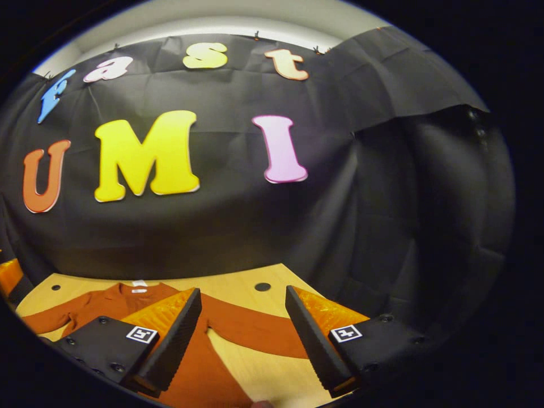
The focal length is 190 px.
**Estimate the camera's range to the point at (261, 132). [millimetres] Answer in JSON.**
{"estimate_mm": 620}

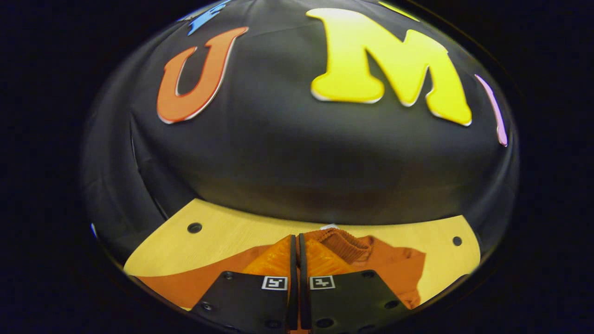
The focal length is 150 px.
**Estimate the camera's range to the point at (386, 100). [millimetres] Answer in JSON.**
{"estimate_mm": 195}

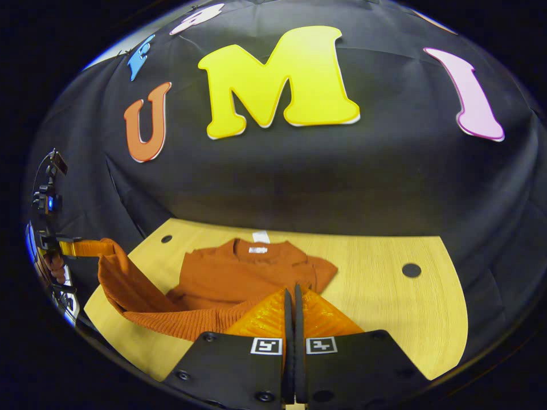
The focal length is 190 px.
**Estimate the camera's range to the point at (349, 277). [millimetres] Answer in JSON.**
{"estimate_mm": 368}

